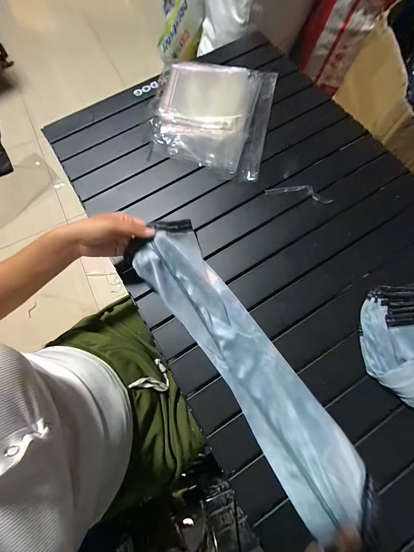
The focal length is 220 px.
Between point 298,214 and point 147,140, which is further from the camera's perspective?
point 147,140

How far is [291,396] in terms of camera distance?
310 mm

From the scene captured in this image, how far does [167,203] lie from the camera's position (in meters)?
0.43

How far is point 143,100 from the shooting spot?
499 millimetres

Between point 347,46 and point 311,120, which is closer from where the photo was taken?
point 311,120

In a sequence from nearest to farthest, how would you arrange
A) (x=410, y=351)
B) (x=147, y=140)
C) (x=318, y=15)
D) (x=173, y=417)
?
(x=410, y=351), (x=173, y=417), (x=147, y=140), (x=318, y=15)

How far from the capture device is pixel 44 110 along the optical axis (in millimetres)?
1026

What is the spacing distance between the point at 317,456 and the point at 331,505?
1.67 inches

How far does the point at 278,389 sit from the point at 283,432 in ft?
0.17

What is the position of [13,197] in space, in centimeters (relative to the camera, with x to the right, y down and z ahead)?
(-88.6, -36.1, 99.0)

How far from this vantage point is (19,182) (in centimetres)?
101.5

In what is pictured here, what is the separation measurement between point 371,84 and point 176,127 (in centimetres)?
46.4

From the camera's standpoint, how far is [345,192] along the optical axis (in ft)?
1.36

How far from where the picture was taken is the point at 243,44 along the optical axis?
0.54 metres

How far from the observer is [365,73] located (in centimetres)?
51.6

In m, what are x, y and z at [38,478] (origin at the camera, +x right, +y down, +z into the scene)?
(-0.133, 0.160, 0.171)

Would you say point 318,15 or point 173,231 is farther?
point 318,15

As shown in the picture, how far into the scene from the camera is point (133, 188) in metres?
0.43

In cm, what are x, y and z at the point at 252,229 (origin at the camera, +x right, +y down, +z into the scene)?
(8.5, -8.8, 40.5)

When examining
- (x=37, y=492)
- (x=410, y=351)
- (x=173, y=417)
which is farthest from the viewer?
(x=173, y=417)

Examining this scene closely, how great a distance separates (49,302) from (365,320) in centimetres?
98.6

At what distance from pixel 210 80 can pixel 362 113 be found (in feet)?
1.20

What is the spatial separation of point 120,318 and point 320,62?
0.93m
